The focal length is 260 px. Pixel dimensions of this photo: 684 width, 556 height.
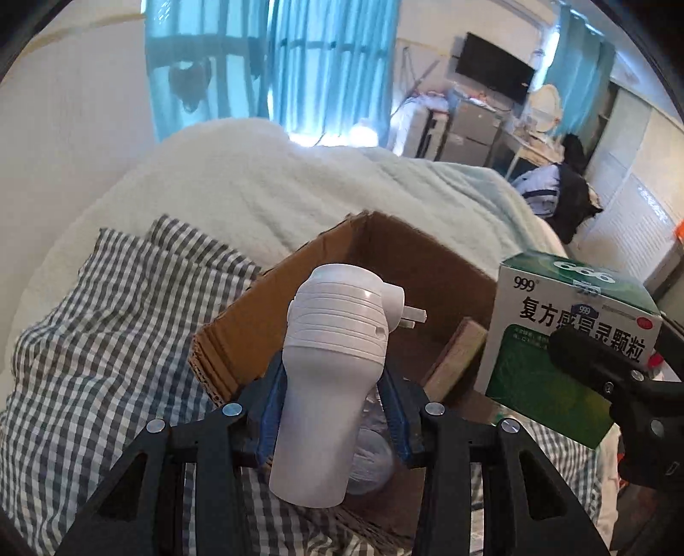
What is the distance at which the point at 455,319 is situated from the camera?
0.316m

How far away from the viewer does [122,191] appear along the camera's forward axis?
14.90 inches

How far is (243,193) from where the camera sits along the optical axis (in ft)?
1.592

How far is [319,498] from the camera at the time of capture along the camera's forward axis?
7.9cm

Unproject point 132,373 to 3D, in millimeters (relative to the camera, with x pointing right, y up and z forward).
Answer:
(-251, -103, 245)

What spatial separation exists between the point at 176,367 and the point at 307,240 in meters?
0.289

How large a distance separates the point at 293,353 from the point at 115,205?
51.2 cm

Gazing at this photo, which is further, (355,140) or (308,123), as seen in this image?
(308,123)

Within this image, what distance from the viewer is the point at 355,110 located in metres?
2.002

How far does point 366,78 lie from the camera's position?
67.91 inches

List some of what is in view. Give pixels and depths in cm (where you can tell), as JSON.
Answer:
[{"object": "brown block", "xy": [458, 359], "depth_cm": 24.7}, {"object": "open cardboard box", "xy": [385, 274]}]

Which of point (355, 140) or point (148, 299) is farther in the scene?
point (355, 140)

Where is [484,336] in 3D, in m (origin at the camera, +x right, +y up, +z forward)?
(0.158, -0.048, 0.240)

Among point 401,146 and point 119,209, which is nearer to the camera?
point 119,209

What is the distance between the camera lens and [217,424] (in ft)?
0.218

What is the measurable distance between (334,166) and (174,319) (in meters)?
0.495

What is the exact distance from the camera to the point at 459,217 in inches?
22.04

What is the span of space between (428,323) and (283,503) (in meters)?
0.295
